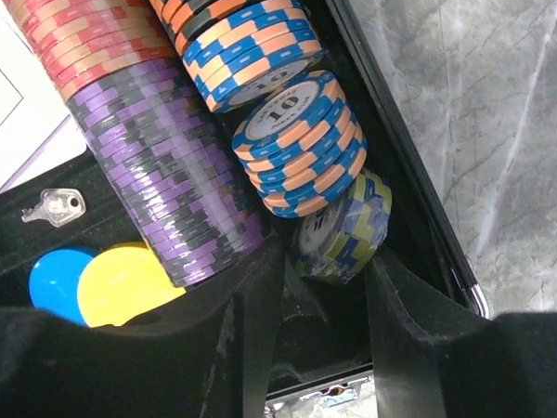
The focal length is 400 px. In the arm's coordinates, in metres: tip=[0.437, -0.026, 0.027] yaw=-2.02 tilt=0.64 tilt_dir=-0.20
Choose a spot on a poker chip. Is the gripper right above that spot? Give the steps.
Poker chip: pixel (341, 234)
Going straight down, the gripper lands at: (323, 243)
Gap right in the picture ~ 0.011 m
Gap up in the picture ~ 0.013 m
Picture right, in the arm's axes = (cos(yaw), sin(yaw)) = (cos(-2.02), sin(-2.02)) = (-0.434, -0.901)
Picture up, in the arm's axes = (-sin(yaw), cos(yaw)) = (0.901, -0.434)
Move = gap right * picture right + gap up * picture up = 0.011 * (-0.434, -0.901) + 0.013 * (0.901, -0.434) = (0.007, -0.016) m
Goal = tip + move = (0.437, -0.026) + (0.007, -0.016) = (0.444, -0.042) m
Distance to move = sqrt(0.007**2 + (-0.016)**2) = 0.017 m
Lined up (within 0.02 m)? 0.017 < 0.02, so yes
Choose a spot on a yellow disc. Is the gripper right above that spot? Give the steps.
Yellow disc: pixel (124, 287)
Going straight down, the gripper lands at: (323, 243)
Gap right in the picture ~ -0.081 m
Gap up in the picture ~ -0.023 m
Picture right, in the arm's axes = (cos(yaw), sin(yaw)) = (cos(-2.02), sin(-2.02)) = (-0.434, -0.901)
Picture up, in the arm's axes = (-sin(yaw), cos(yaw)) = (0.901, -0.434)
Move = gap right * picture right + gap up * picture up = -0.081 * (-0.434, -0.901) + (-0.023) * (0.901, -0.434) = (0.014, 0.083) m
Goal = tip + move = (0.437, -0.026) + (0.014, 0.083) = (0.451, 0.057) m
Distance to move = sqrt(0.014**2 + 0.083**2) = 0.084 m
Lined up (within 0.02 m)? 0.084 >= 0.02, so no
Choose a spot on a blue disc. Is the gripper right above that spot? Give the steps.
Blue disc: pixel (57, 271)
Going straight down, the gripper lands at: (323, 243)
Gap right in the picture ~ -0.121 m
Gap up in the picture ~ -0.022 m
Picture right, in the arm's axes = (cos(yaw), sin(yaw)) = (cos(-2.02), sin(-2.02)) = (-0.434, -0.901)
Picture up, in the arm's axes = (-sin(yaw), cos(yaw)) = (0.901, -0.434)
Move = gap right * picture right + gap up * picture up = -0.121 * (-0.434, -0.901) + (-0.022) * (0.901, -0.434) = (0.033, 0.119) m
Goal = tip + move = (0.437, -0.026) + (0.033, 0.119) = (0.470, 0.093) m
Distance to move = sqrt(0.033**2 + 0.119**2) = 0.123 m
Lined up (within 0.02 m)? 0.123 >= 0.02, so no
